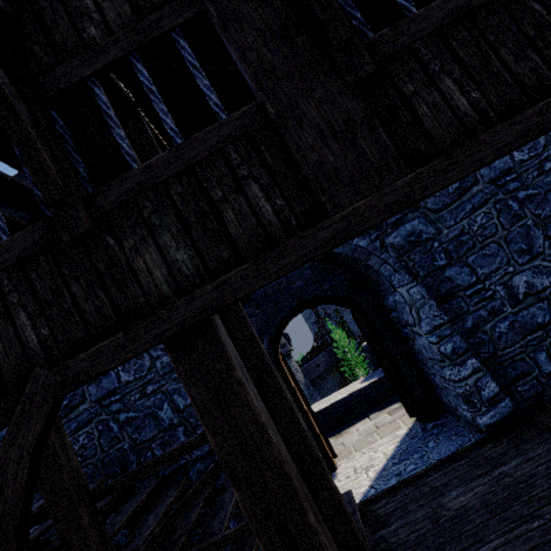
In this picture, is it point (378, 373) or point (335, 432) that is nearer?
point (335, 432)

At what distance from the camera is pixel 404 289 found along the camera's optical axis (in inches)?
262

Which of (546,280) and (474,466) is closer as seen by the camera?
(474,466)

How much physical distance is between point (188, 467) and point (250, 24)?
616 centimetres

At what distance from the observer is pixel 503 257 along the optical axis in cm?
680

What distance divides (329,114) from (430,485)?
537 centimetres

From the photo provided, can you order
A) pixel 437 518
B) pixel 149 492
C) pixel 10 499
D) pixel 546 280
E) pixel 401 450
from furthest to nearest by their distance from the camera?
1. pixel 401 450
2. pixel 546 280
3. pixel 149 492
4. pixel 437 518
5. pixel 10 499

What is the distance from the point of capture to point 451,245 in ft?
22.5

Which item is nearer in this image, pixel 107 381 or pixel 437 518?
pixel 437 518

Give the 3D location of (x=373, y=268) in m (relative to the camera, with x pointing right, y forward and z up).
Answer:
(1.47, 6.83, 0.12)

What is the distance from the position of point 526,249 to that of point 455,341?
5.94 ft

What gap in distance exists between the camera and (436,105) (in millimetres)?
2701

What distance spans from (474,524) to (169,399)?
4265 mm

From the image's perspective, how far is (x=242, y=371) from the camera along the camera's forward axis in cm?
280

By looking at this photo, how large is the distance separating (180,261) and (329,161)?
3.59ft

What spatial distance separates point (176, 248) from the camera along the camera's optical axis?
2.69 metres

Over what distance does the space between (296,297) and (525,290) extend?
143 inches

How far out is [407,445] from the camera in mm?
7645

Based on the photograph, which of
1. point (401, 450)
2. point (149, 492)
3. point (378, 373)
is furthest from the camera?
point (378, 373)

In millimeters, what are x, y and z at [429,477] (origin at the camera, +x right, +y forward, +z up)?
(2083, 6355, -2748)

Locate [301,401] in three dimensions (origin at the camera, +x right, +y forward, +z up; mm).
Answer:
(443, 8154, -2263)

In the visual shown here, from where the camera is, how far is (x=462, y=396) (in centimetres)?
650

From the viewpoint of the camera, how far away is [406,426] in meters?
8.52
